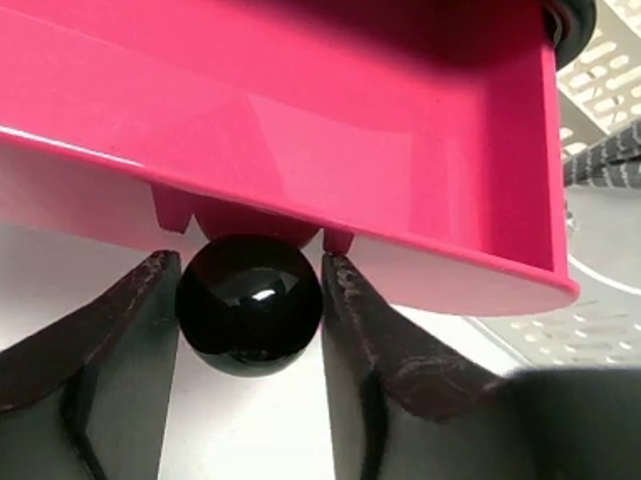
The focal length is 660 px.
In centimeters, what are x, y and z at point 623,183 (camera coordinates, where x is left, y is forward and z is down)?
(-13.4, 30.0, -2.5)

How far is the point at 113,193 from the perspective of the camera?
12.8cm

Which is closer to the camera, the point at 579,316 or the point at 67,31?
the point at 67,31

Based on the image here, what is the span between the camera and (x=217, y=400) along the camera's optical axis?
0.292 metres

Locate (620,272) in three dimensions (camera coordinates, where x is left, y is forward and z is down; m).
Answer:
(-0.144, 0.330, 0.015)

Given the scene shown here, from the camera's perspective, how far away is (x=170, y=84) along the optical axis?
0.164 m

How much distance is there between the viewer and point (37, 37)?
14.8 centimetres

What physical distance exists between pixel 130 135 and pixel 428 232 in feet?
0.298

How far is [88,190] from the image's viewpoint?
12.8 cm

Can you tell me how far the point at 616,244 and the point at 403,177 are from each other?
17.3 centimetres

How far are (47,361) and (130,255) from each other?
20.6 cm

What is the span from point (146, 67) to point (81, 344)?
0.092 meters

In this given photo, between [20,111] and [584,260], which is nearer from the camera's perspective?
[20,111]

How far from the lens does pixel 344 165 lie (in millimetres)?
187

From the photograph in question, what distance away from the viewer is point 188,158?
163 millimetres

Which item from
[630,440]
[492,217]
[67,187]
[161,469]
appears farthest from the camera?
[161,469]

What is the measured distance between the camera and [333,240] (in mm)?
145

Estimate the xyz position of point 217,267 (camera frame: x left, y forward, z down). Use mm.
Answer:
(21, 135, 6)

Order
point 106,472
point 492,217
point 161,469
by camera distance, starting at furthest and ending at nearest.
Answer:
1. point 161,469
2. point 492,217
3. point 106,472

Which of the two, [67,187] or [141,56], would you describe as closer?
[67,187]

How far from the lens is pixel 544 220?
0.591ft

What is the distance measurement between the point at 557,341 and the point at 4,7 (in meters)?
0.311
